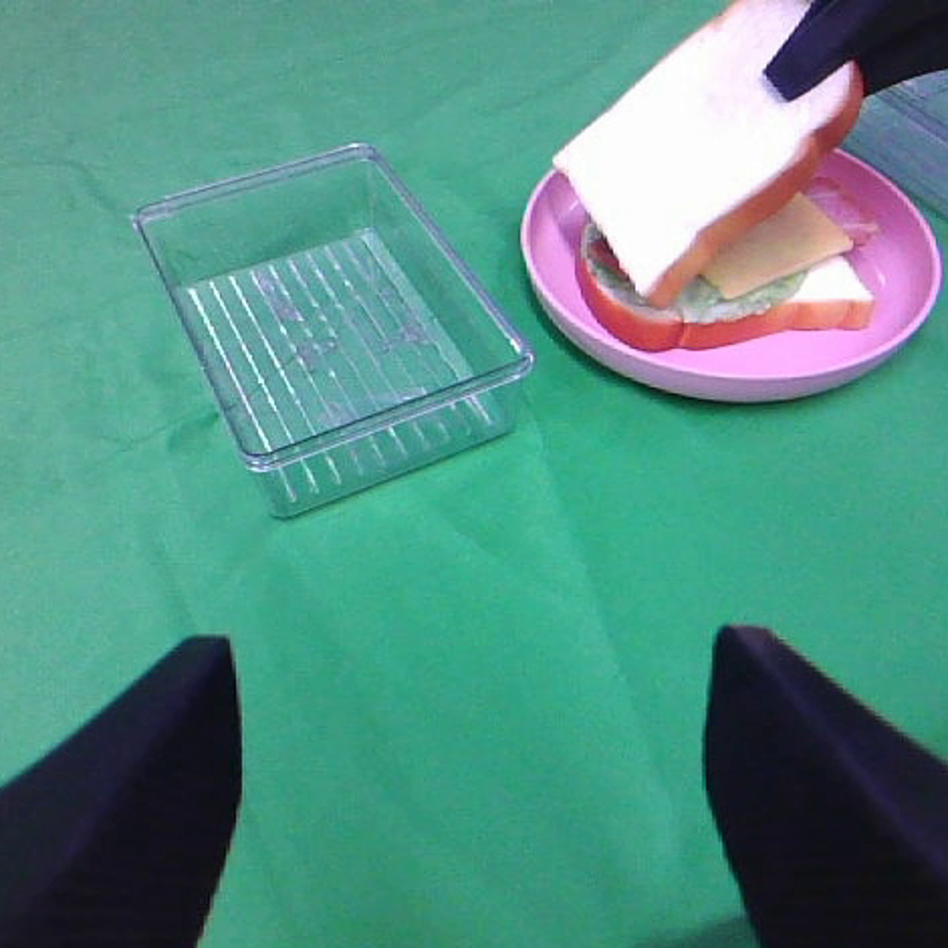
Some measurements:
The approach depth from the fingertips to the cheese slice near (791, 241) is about 41.1cm.
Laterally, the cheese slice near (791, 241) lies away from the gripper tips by 17.1cm right.
